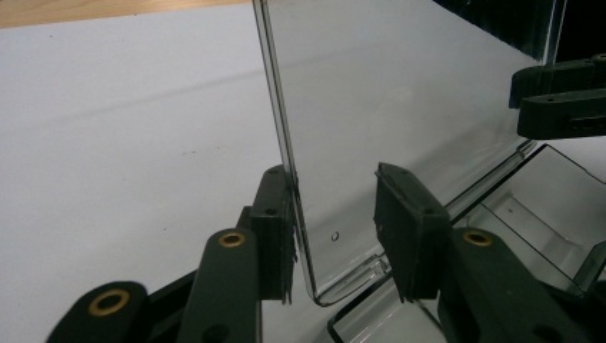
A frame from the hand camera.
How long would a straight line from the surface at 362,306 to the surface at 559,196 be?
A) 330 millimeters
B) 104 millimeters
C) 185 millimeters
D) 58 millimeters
C) 185 millimeters
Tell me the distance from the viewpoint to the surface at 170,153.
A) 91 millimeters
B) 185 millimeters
B) 185 millimeters
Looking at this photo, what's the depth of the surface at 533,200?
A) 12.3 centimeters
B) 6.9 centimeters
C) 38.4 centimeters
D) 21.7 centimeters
D) 21.7 centimeters
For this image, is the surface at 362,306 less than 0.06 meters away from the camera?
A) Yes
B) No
B) No
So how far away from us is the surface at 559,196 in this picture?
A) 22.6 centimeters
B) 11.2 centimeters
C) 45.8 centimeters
A) 22.6 centimeters
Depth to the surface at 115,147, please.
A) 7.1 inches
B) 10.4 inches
A) 7.1 inches
